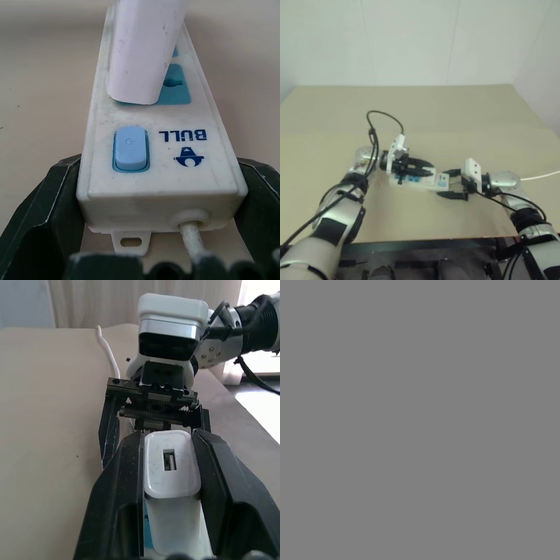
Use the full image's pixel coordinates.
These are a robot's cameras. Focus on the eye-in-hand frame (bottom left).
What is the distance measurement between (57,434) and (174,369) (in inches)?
5.56

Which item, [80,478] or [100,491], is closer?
[100,491]

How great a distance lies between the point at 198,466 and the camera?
0.277 ft

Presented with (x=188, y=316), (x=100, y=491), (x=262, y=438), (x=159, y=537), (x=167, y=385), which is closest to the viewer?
(x=100, y=491)

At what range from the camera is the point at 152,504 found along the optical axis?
0.260 feet

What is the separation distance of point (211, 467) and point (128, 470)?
2.6cm

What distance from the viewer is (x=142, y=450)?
8.0 centimetres

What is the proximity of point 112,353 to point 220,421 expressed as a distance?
0.863 ft

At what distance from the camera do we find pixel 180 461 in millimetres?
86

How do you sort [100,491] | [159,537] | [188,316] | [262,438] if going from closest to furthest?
1. [100,491]
2. [159,537]
3. [188,316]
4. [262,438]

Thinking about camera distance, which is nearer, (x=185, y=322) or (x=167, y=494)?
(x=167, y=494)

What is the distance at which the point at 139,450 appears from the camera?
0.262 feet

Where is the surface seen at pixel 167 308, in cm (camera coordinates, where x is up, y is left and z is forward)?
(7.1, -1.8, 14.5)

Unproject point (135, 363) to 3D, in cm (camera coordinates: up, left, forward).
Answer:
(5.4, 0.5, 21.7)

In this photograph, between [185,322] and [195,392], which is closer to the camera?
[185,322]

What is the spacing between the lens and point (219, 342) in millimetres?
266

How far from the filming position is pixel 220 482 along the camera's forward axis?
63 millimetres

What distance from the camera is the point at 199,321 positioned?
147 mm

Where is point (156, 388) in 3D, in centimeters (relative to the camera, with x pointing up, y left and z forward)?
(2.6, -1.3, 18.6)

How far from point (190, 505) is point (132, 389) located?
123 mm

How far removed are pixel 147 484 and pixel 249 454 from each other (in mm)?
193

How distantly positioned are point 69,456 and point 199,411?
12.9cm

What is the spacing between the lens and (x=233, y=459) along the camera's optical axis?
0.071 meters
